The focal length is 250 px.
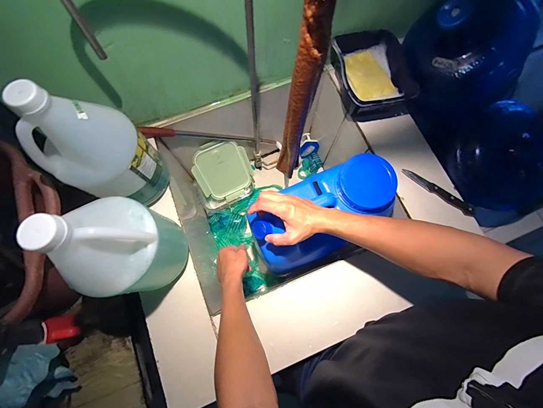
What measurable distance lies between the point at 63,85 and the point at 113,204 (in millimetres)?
273

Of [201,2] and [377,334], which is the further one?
[201,2]

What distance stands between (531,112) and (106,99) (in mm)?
941

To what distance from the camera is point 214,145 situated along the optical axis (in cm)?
78.2

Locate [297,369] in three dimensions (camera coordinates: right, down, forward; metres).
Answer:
(0.058, 0.363, 0.553)

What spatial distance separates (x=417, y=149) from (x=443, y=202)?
14.4cm

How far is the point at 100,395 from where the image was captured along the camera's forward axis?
536 mm

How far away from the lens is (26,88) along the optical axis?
314mm

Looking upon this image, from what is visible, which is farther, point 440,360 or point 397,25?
point 397,25

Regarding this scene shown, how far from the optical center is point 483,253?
323 millimetres

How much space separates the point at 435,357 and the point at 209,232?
2.527ft

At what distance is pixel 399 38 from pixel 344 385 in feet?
2.461

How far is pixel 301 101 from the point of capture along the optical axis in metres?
0.361

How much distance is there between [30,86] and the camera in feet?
1.035

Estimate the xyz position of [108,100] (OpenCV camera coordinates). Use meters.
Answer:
(-0.340, -0.215, 0.526)

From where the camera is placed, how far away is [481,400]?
7.03 inches

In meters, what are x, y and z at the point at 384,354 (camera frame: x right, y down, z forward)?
(0.133, 0.177, 0.298)

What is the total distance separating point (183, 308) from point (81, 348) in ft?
0.872

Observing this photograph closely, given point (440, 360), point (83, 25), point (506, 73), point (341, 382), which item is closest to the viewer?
point (440, 360)

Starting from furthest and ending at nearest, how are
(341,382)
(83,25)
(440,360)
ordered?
(83,25), (341,382), (440,360)

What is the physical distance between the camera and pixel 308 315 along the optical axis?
20.18 inches

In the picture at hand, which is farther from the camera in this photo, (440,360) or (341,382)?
(341,382)

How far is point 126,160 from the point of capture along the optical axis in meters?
0.426
